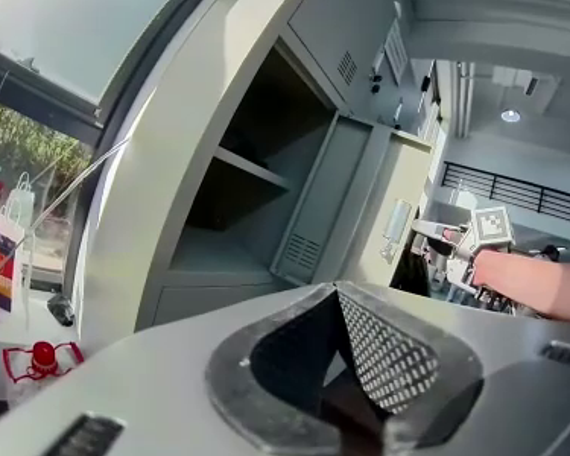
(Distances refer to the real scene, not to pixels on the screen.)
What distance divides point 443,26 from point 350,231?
202.3 cm

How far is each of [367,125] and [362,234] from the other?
0.863ft

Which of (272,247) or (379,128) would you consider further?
(272,247)

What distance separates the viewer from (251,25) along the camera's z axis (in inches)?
12.17

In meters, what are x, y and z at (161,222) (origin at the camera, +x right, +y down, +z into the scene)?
(-0.179, -0.003, 0.329)

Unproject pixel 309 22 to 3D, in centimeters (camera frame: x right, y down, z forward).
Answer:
(3.0, -38.7, 32.5)

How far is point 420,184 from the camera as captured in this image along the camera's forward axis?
0.453 metres

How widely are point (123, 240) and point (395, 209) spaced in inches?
22.13

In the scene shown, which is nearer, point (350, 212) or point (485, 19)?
point (350, 212)

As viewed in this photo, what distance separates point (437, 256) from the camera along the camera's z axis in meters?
0.409

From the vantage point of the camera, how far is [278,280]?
577 millimetres

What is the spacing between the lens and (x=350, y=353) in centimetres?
9.9

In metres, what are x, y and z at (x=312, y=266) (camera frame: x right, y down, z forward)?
(0.061, 0.090, 0.533)

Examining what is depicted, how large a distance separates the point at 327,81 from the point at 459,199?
22.630 feet

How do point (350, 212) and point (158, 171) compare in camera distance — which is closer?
point (158, 171)

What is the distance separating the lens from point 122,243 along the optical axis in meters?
0.421

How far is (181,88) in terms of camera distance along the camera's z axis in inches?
16.03

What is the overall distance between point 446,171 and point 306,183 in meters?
6.927

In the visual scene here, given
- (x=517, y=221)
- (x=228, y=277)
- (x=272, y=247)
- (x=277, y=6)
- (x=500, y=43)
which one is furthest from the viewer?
(x=517, y=221)

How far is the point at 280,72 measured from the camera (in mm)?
413

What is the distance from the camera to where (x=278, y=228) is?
568 millimetres

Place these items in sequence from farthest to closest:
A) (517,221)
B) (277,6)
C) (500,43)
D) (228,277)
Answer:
(517,221), (500,43), (228,277), (277,6)

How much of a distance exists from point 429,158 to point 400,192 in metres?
0.108
